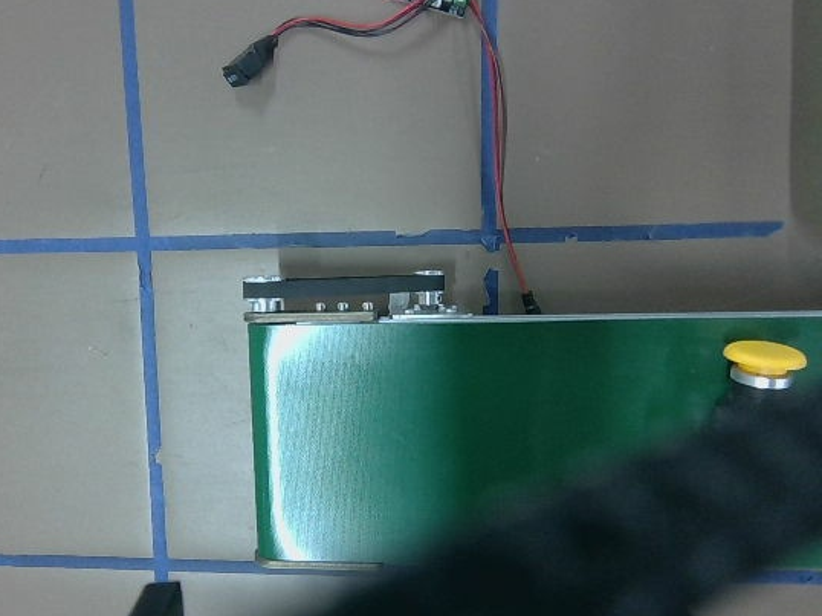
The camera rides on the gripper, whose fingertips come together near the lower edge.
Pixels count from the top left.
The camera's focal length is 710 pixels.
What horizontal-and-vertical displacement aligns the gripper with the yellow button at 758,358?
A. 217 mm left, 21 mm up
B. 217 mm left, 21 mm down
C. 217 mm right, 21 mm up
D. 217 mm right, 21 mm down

C. 217 mm right, 21 mm up

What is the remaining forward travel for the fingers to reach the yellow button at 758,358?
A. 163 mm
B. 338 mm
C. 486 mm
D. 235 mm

D. 235 mm

